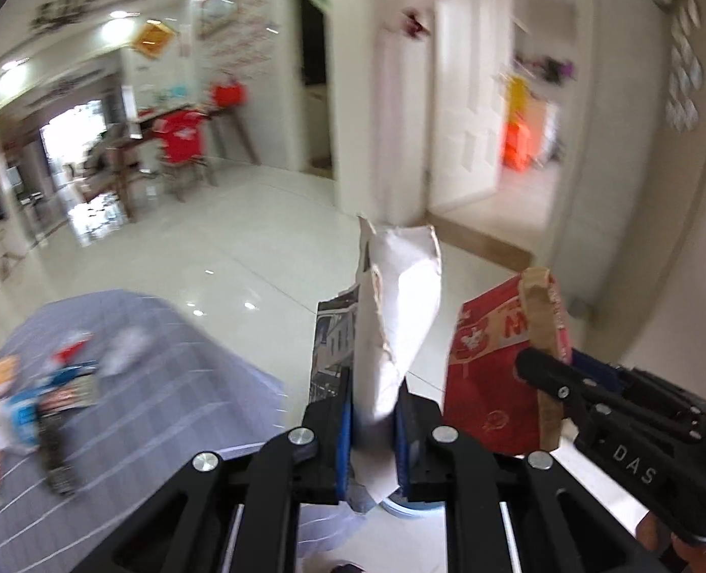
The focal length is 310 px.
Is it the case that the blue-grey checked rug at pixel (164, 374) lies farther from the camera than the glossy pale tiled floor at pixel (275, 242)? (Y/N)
N
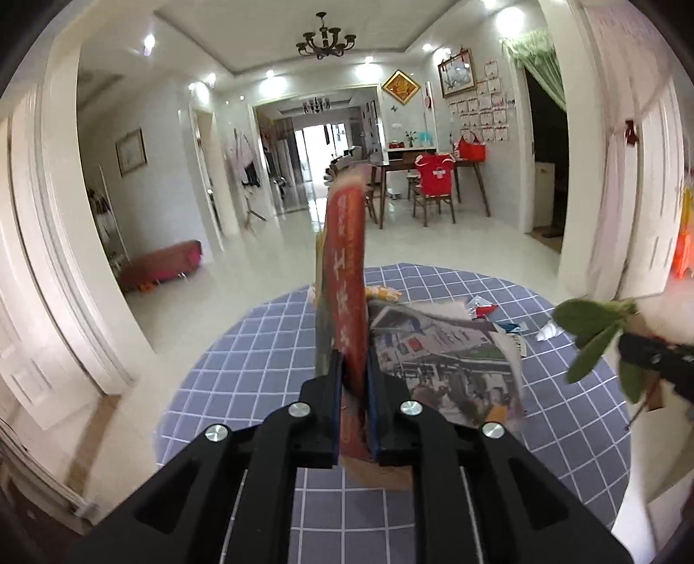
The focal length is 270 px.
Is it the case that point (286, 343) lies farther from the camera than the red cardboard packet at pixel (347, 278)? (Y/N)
Y
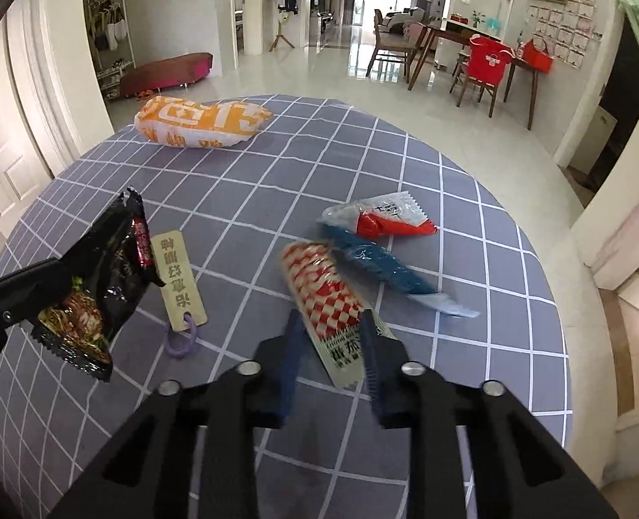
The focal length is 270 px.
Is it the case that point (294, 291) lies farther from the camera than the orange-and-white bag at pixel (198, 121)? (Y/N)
N
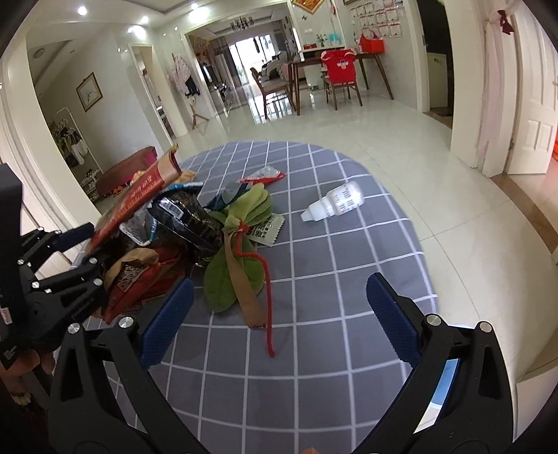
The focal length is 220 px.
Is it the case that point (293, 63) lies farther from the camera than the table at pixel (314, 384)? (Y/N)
Y
